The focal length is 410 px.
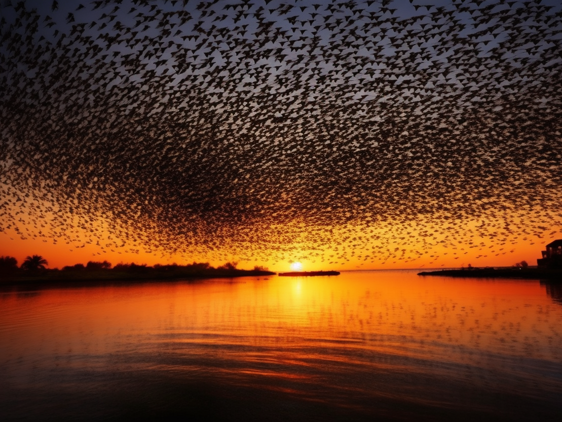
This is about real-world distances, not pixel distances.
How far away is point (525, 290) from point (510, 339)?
25610 mm

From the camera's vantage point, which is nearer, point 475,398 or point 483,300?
point 475,398

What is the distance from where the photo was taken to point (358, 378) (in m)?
9.33

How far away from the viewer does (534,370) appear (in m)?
9.56

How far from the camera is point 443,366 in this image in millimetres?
10205

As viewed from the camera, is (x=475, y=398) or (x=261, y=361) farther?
(x=261, y=361)

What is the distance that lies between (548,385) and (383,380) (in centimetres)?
345

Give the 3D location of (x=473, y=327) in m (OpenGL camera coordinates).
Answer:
(7.77, -4.71, -16.22)

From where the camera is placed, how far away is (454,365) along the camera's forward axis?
10.3 metres

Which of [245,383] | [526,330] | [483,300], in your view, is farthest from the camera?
[483,300]

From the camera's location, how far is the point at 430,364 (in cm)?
1047

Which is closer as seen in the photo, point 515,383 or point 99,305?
point 515,383

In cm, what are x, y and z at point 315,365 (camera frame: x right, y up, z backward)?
(92, -401, -1072)

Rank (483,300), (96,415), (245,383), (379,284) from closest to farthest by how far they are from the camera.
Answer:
(96,415)
(245,383)
(483,300)
(379,284)

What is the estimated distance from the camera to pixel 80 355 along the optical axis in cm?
1270

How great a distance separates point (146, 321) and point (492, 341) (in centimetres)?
1571

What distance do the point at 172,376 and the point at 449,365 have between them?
6876 mm

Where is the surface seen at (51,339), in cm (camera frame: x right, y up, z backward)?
(-831, -469, -1580)

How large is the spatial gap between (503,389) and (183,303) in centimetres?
2620

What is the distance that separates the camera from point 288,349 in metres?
13.0

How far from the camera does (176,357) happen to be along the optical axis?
1219 centimetres

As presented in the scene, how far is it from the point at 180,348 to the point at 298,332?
4.86 m

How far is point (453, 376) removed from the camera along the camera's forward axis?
9313mm
